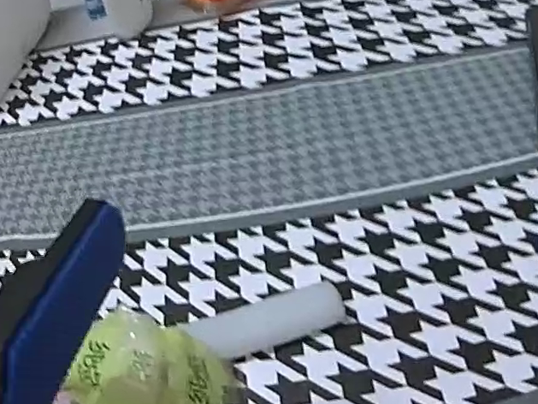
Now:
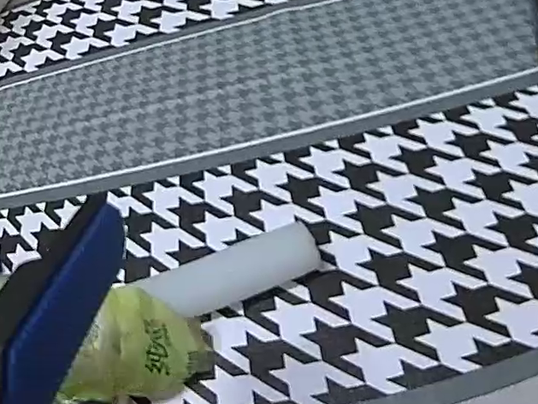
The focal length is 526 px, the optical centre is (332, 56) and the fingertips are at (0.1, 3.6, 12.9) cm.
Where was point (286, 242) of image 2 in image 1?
[314, 297]
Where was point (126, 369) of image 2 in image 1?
[171, 398]
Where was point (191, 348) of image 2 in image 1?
[225, 383]
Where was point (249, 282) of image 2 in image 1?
[280, 330]
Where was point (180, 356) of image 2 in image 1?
[217, 389]
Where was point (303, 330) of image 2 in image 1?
[327, 373]
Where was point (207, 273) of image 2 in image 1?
[242, 321]
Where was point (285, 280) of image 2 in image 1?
[312, 330]
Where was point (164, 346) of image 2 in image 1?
[204, 379]
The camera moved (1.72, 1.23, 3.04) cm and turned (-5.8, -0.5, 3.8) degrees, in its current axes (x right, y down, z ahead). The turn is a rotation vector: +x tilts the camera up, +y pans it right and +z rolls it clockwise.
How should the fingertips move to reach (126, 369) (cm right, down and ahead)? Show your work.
In image 1: (171, 398)
Lens distortion: too large to triangulate
Depth ~ 13.1 cm
Right of the camera ~ -6.3 cm
Down from the camera ~ 9.6 cm
From the fingertips = (right, down, depth) - fingertips = (-6.3, 9.6, 13.1) - (0.1, 3.6, 12.9) = (-6.4, 6.0, 0.2) cm
Between the fingers? no
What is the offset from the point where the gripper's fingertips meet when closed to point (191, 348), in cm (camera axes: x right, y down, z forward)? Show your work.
In image 1: (225, 383)
Lens distortion: too large to triangulate
Depth ~ 15.2 cm
Right of the camera ~ -4.7 cm
Down from the camera ~ 9.8 cm
From the fingertips = (right, down, depth) - fingertips = (-4.7, 9.8, 15.2) - (0.1, 3.6, 12.9) = (-4.8, 6.2, 2.3) cm
Between the fingers? no
